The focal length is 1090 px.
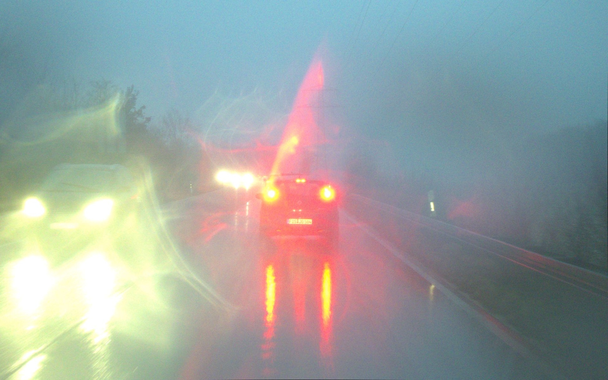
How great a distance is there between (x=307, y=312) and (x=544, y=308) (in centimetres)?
1033

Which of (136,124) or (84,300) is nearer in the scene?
(84,300)

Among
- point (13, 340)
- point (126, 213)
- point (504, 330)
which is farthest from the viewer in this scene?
point (126, 213)

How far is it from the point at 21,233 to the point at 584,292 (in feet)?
48.1

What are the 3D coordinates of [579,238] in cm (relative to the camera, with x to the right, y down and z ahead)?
(318, 60, 1246)

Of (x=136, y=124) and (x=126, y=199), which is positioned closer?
(x=126, y=199)

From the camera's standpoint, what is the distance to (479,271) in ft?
53.6

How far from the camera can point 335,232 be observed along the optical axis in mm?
21694

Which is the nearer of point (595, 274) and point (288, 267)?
point (595, 274)

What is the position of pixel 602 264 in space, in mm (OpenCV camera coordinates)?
(2915, 756, 10538)

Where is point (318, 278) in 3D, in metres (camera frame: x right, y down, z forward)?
(0.32, 1.81, 21.54)

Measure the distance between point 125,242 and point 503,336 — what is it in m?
13.7

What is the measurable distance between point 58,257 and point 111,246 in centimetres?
111

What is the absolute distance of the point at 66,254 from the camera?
74.7 feet

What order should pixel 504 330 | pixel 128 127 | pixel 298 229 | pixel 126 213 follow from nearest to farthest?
pixel 504 330 < pixel 298 229 < pixel 126 213 < pixel 128 127

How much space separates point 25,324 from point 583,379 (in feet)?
18.0

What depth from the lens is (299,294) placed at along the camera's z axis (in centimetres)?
2158

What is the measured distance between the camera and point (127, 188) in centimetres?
2306

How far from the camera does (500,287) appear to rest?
13.8 m

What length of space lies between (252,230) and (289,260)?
0.95 m

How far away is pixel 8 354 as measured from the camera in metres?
8.98

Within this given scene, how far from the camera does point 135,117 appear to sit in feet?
152

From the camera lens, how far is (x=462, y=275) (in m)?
15.5
